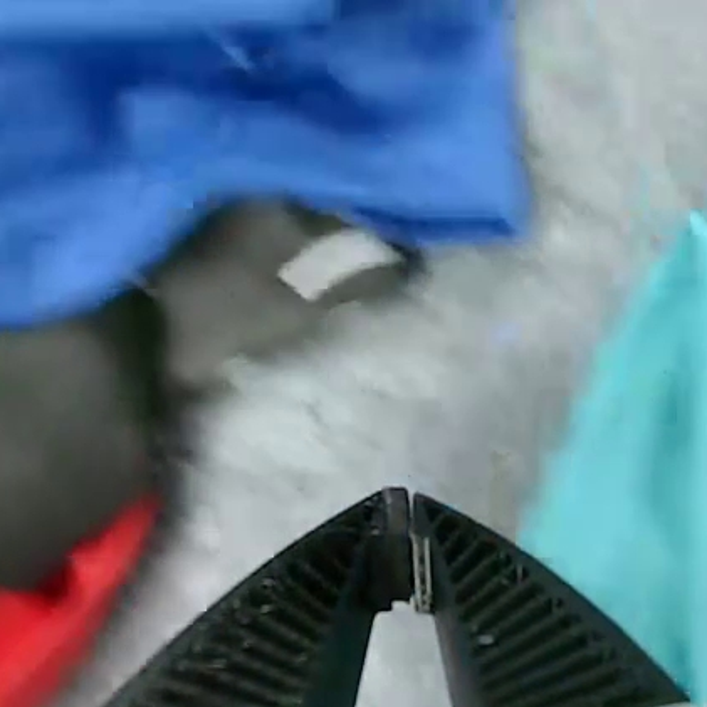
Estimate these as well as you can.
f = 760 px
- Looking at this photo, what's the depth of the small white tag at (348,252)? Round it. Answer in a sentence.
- The small white tag at (348,252) is at a depth of 14 centimetres.
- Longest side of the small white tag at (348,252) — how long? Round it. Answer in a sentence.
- The length of the small white tag at (348,252) is about 2 centimetres.
